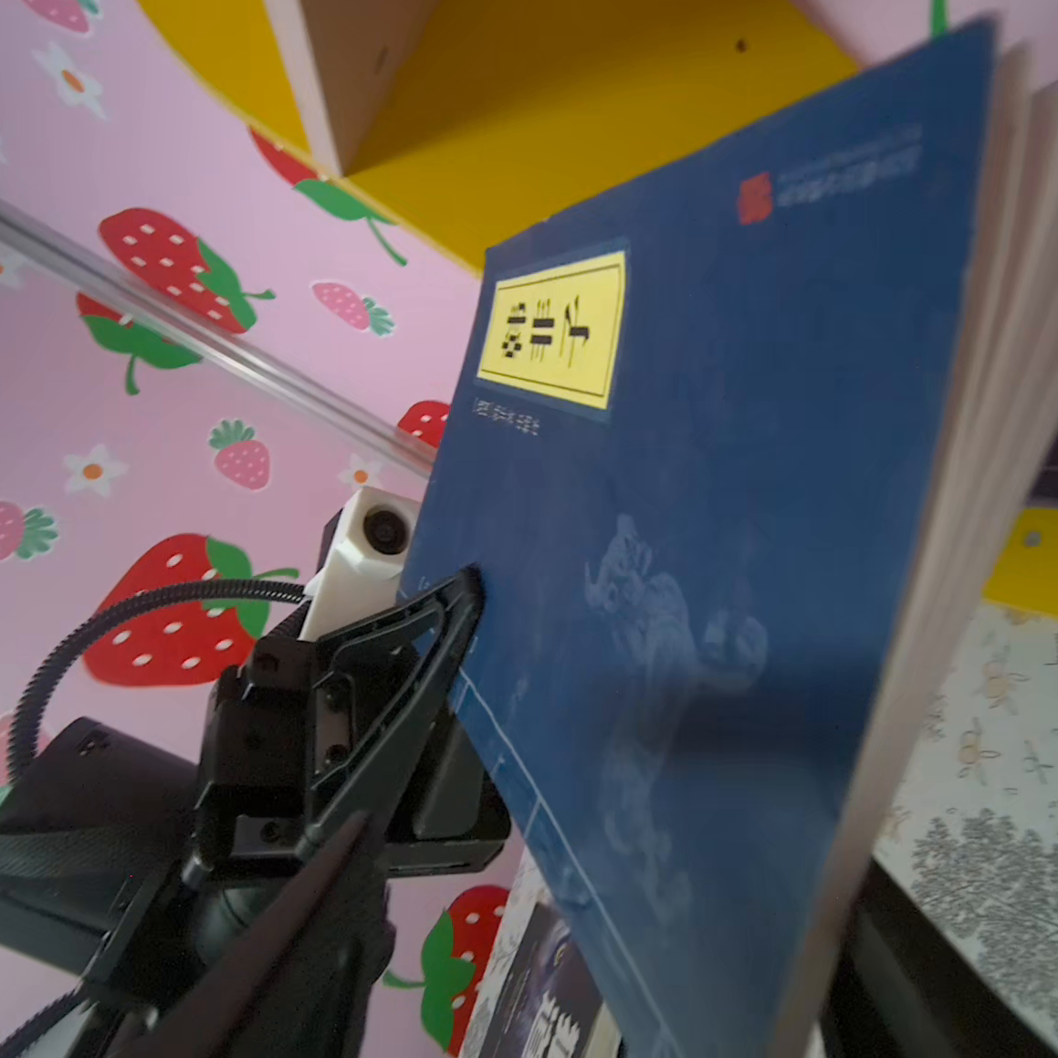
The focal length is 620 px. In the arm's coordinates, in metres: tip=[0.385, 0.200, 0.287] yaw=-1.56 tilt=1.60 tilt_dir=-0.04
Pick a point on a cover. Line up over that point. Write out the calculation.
Cover: pixel (721, 533)
Spot straight below the gripper: (648, 879)
Error right in the image ≈ 0.045 m
Error up in the image ≈ 0.022 m
Image right, in the arm's axes = (cos(yaw), sin(yaw)) = (cos(-1.56), sin(-1.56)) = (0.011, -1.000)
Image up, in the arm's axes = (-sin(yaw), cos(yaw)) = (1.000, 0.011)
Move = error right × image right + error up × image up = 0.045 × (0.011, -1.000) + 0.022 × (1.000, 0.011) = (0.022, -0.045) m
Target = tip + move = (0.385, 0.200) + (0.022, -0.045) = (0.407, 0.155) m
Length of the move = √(0.022² + (-0.045)²) = 0.050 m
Lined up already (within 0.02 m)? 0.050 ≥ 0.02, so no
